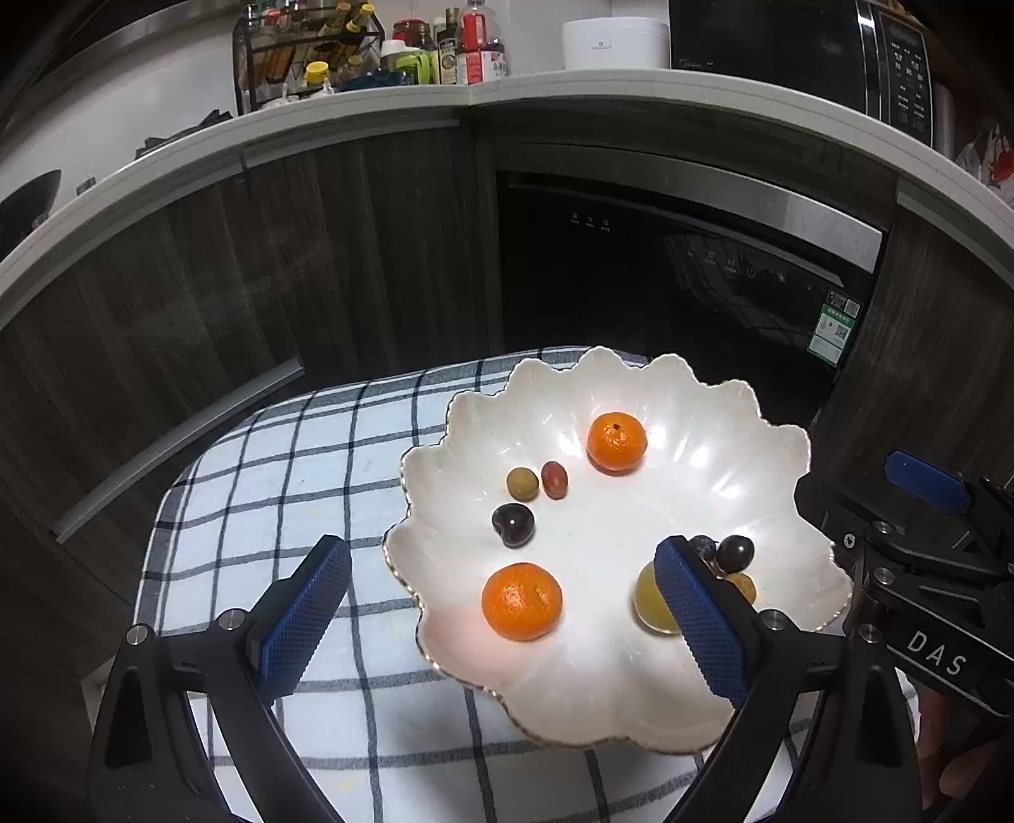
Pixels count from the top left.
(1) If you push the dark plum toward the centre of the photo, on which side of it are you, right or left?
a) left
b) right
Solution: b) right
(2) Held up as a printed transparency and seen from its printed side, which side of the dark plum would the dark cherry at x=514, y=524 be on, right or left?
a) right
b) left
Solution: b) left
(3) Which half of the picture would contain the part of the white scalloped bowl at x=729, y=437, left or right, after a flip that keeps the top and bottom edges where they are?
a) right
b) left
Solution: b) left
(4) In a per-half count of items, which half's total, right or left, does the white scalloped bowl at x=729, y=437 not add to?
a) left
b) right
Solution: a) left
